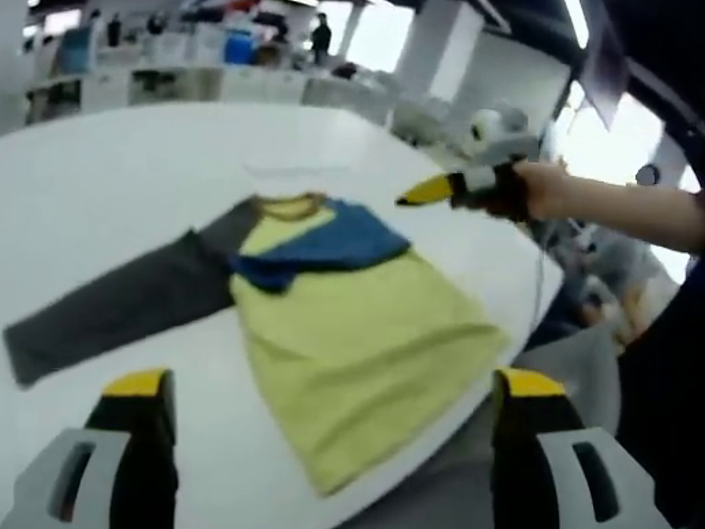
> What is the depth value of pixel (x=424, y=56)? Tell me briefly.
Roughly 347.9 centimeters.
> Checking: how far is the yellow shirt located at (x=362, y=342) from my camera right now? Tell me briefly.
It's about 34.0 centimeters away.
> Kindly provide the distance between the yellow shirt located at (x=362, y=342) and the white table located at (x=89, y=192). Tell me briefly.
That's roughly 53.2 centimeters.
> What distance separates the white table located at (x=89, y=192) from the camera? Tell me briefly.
It's 34.9 centimeters away.
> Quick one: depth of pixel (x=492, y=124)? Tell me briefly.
Looks like 28.6 centimeters.
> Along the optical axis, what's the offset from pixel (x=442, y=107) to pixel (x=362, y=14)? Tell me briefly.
Pixel (x=362, y=14) sits 77.8 centimeters further back.
